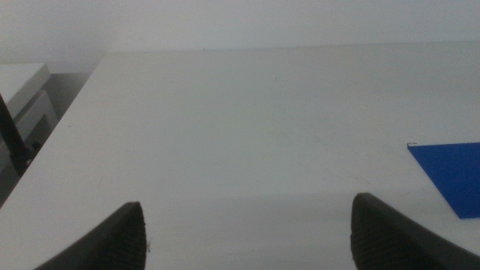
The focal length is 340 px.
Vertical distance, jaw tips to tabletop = 12.8 cm
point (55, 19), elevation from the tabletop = 6.9 cm
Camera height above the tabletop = 22.0 cm
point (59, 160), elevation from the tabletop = 0.0 cm
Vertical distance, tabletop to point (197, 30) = 4.1 cm
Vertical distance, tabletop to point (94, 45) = 2.1 cm
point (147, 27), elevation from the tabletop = 5.1 cm
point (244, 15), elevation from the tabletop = 6.4 cm
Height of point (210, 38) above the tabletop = 2.7 cm
